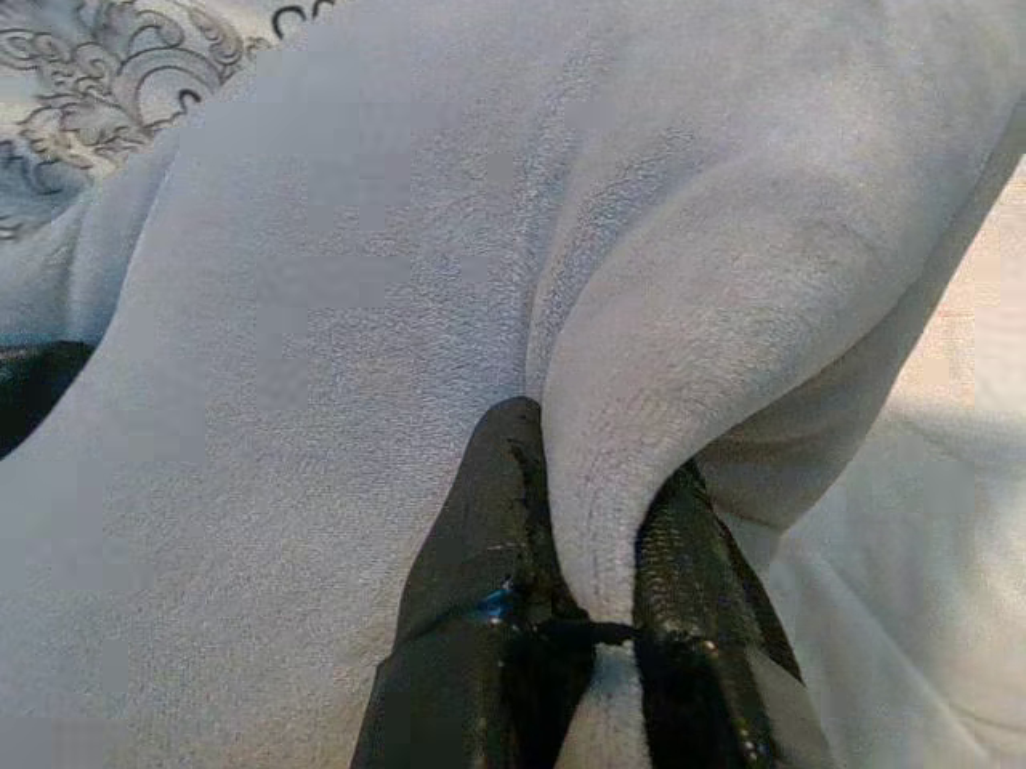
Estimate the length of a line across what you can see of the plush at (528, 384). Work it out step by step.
True size ≈ 14.9 cm
Edges: (72, 384), (893, 384)
Apparent size = 893 - 72 = 821 px
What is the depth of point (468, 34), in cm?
11.8
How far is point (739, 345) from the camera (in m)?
0.07
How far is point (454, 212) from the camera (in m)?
0.11
